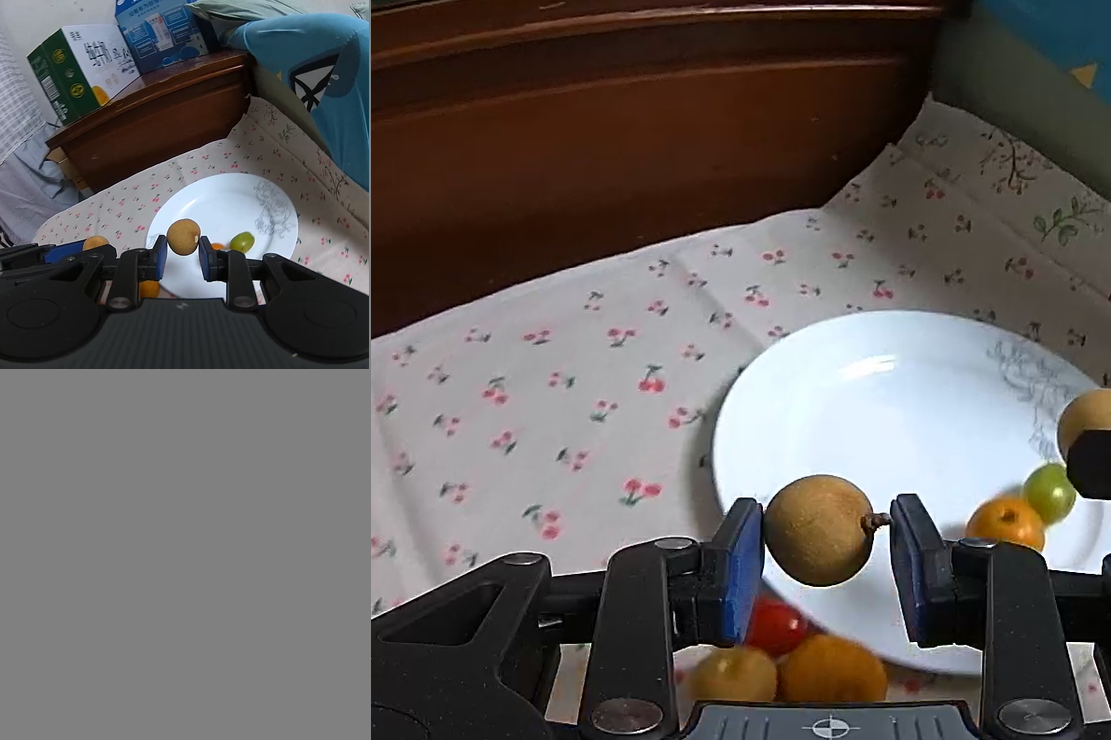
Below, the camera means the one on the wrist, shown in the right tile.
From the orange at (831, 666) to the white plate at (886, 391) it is 0.160m.
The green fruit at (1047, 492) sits 0.263m from the camera.
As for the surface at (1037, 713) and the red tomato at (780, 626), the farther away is the red tomato at (780, 626).
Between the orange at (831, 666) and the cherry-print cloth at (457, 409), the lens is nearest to the orange.
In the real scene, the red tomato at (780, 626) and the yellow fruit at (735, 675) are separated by 0.024m, point to point.
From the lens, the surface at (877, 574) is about 0.253m away.
